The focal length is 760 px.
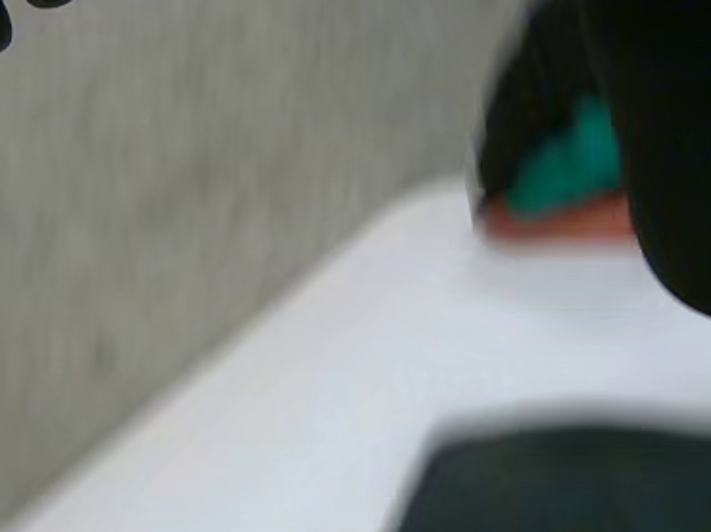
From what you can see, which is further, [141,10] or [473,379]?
[141,10]

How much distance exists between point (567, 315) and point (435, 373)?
0.094 m

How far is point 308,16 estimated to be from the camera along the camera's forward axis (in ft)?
2.829

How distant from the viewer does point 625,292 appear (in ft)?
1.657

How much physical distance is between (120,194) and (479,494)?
443mm

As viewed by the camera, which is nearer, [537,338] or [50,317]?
[537,338]

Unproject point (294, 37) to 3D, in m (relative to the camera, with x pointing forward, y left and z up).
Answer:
(0.846, 0.069, 0.261)

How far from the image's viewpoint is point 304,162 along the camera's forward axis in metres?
0.843

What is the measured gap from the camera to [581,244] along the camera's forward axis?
1.920 feet

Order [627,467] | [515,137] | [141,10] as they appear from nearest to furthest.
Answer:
[627,467] → [515,137] → [141,10]

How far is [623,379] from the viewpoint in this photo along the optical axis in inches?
16.85

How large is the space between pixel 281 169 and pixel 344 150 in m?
0.101

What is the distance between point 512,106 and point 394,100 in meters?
0.387

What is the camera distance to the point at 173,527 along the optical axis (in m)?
0.491

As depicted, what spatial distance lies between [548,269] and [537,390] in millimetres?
151

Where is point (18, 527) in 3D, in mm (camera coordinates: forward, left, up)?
(600, 275, -214)

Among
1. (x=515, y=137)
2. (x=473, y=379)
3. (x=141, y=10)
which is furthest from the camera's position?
(x=141, y=10)

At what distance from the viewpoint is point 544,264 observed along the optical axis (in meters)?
0.593

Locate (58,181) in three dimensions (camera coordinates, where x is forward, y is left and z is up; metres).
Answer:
(0.644, 0.263, 0.075)

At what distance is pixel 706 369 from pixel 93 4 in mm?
585

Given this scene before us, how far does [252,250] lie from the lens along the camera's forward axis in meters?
0.787

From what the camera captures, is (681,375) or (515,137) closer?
(681,375)

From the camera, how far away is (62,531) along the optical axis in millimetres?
559
